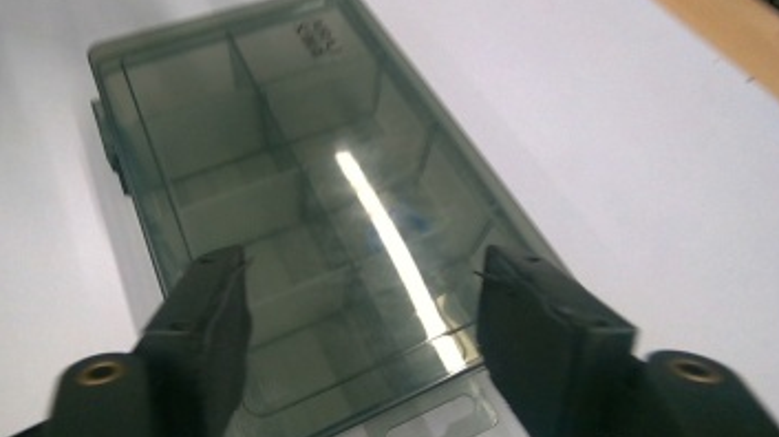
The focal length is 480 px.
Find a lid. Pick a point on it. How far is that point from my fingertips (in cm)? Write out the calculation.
Where the fingertips would meet: pixel (359, 288), depth: about 11.2 cm
Lid: pixel (296, 155), depth: about 24.4 cm
Forward = object depth - fingertip depth = 24.4 - 11.2 = 13.2 cm
Right of the fingertips: about -2.1 cm
Down from the fingertips: about -5.8 cm
Total distance = sqrt(forward^2 + right^2 + down^2) = sqrt(13.2^2 + (-2.1)^2 + (-5.8)^2) = 14.6 cm
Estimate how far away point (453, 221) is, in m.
0.21
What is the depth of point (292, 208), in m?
0.21
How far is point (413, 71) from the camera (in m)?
0.22
